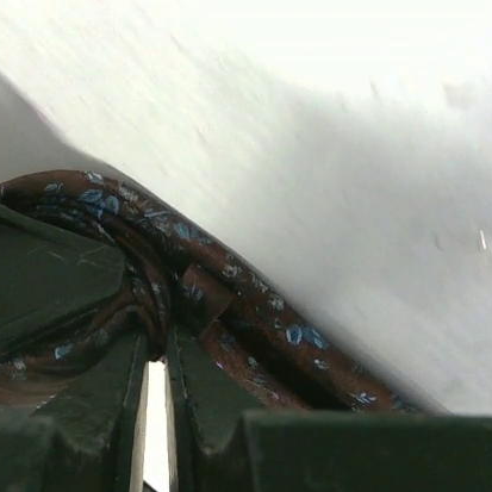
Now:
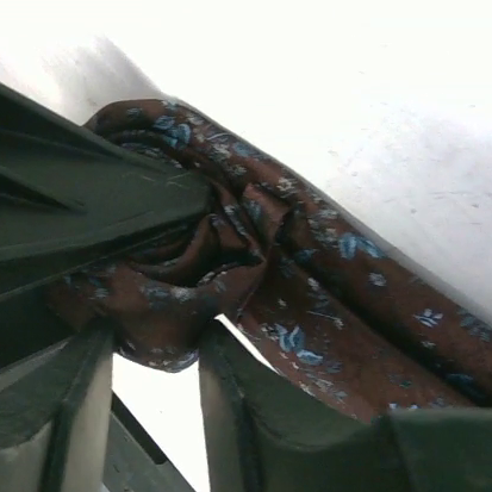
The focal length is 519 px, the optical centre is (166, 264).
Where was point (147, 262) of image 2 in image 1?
moved
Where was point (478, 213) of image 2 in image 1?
[347, 205]
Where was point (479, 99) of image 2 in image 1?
[345, 96]
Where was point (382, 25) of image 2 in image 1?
[244, 12]
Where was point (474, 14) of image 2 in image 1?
[337, 9]
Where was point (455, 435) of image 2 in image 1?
on the gripper
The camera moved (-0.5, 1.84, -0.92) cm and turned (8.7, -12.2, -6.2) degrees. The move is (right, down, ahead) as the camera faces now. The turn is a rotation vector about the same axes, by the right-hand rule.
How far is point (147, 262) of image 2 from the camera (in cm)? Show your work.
Same point in image 1: it moved, so can't triangulate
Depth ~ 13.3 cm
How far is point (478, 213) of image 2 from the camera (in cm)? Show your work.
Same point in image 1: (347, 205)
Lens distortion: small
Corrected for the turn = (347, 205) rotated by (-8.7, 12.2, 6.2) degrees = (484, 311)
Parallax in y = 311 - 213 = 98 px
Pixels from centre = 311 - 264 = 47 px
Depth = (focal length * move down - pixels from centre * move ahead) / parallax = (519 * 1.84 - 47 * (-0.92)) / 98 = (954.96 - (-43.24)) / 98 = 998.2 / 98 = 10.2 cm
